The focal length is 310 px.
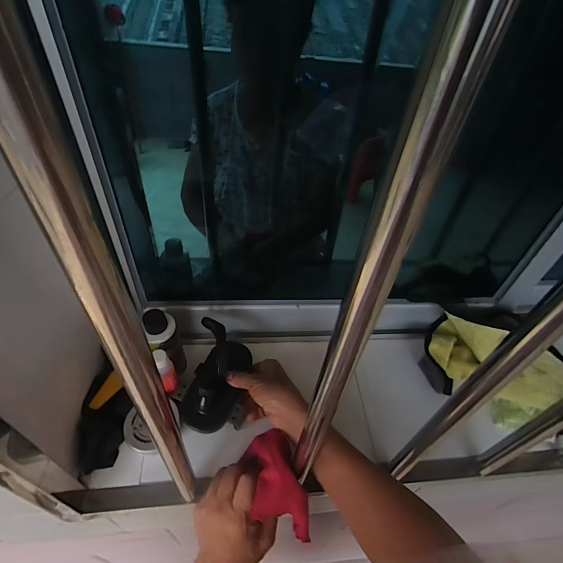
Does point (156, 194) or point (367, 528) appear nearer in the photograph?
point (367, 528)

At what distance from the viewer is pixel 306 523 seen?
0.340 meters

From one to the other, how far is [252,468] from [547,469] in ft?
1.370

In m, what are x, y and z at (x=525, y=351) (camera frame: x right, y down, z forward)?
(0.166, 0.048, 0.214)

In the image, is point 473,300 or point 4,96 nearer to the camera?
point 4,96

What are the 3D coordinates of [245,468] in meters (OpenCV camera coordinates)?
(-0.042, 0.216, 0.363)

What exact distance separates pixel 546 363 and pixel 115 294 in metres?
0.565

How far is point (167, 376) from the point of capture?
39.6 cm

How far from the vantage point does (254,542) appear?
32.3 cm

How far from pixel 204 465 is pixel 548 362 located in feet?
1.647

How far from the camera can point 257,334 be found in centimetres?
51.1

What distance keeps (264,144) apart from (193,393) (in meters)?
0.545

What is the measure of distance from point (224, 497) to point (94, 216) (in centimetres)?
33.4

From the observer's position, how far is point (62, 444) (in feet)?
1.242

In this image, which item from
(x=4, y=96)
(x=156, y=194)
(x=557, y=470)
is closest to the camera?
(x=4, y=96)

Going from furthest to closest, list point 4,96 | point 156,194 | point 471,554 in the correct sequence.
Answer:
point 156,194 → point 471,554 → point 4,96

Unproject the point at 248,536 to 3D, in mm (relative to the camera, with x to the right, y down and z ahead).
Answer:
(-34, 256, 316)

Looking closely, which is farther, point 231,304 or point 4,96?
point 231,304

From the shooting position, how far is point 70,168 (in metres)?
0.107

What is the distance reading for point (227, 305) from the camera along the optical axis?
47.8 centimetres

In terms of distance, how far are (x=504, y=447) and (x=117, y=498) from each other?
0.470 meters

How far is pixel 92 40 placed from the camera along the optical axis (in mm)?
411

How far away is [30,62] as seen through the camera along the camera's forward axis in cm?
8.5
